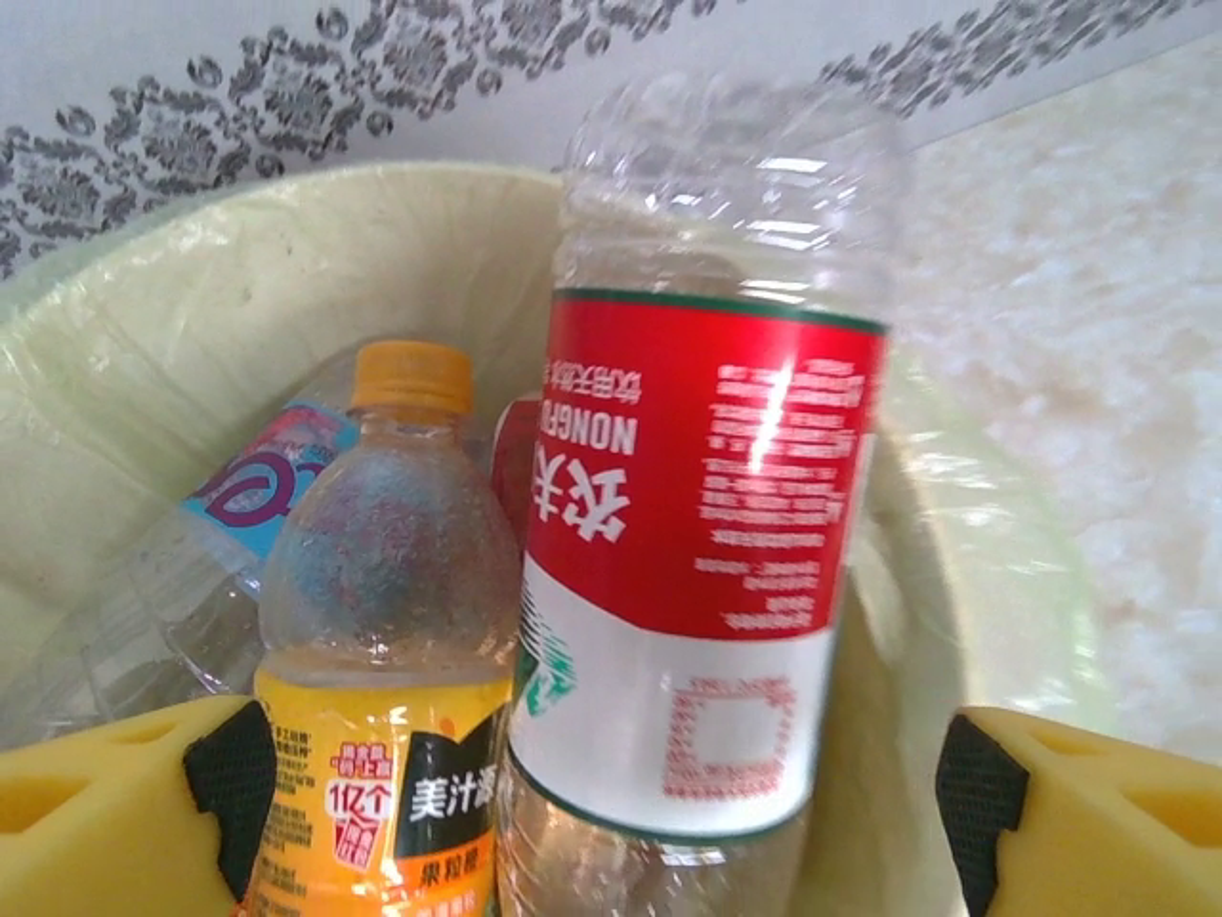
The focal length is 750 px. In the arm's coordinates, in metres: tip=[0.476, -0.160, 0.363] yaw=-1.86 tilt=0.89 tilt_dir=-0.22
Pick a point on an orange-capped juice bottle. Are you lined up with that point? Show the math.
Orange-capped juice bottle: pixel (392, 633)
Where the gripper would land if it went straight down: (621, 757)
Error right in the image ≈ -0.051 m
Error up in the image ≈ 0.027 m
Image right, in the arm's axes = (cos(yaw), sin(yaw)) = (cos(-1.86), sin(-1.86)) = (-0.285, -0.958)
Image up, in the arm's axes = (-sin(yaw), cos(yaw)) = (0.958, -0.285)
Move = error right · image right + error up · image up = -0.051 · (-0.285, -0.958) + 0.027 · (0.958, -0.285) = (0.040, 0.041) m
Target = tip + move = (0.476, -0.160) + (0.040, 0.041) = (0.516, -0.119) m
Distance to move = √(0.040² + 0.041²) = 0.057 m
Lined up (within 0.02 m)? 0.057 ≥ 0.02, so no
